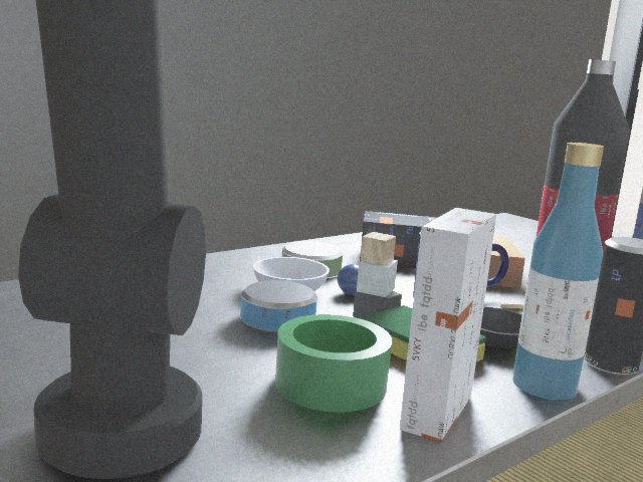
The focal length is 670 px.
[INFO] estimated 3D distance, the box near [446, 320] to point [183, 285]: 19.7 centimetres
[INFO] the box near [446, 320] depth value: 50.4 centimetres
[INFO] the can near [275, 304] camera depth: 70.6 centimetres
